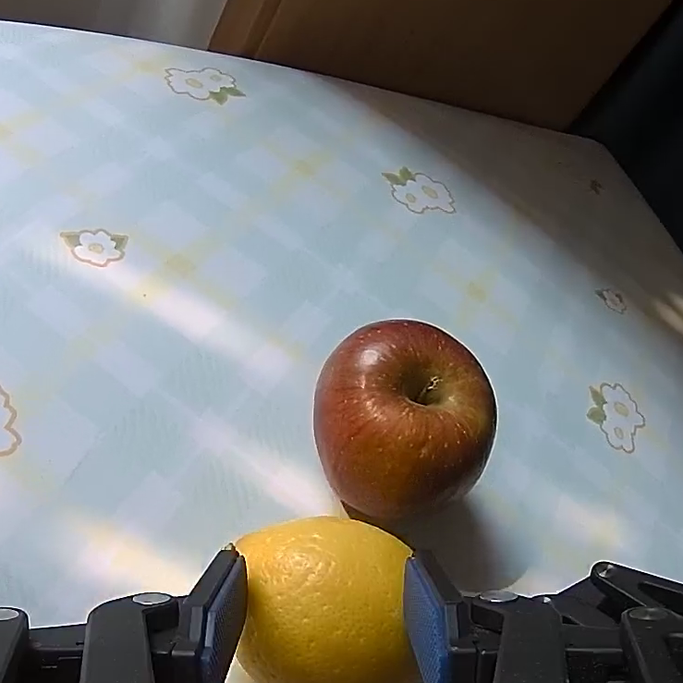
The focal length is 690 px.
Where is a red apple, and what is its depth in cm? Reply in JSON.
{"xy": [404, 398], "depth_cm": 20.6}
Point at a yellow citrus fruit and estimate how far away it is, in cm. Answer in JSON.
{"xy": [326, 644], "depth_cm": 14.5}
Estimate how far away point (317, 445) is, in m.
0.223
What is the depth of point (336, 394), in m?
0.209
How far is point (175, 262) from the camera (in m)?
0.265
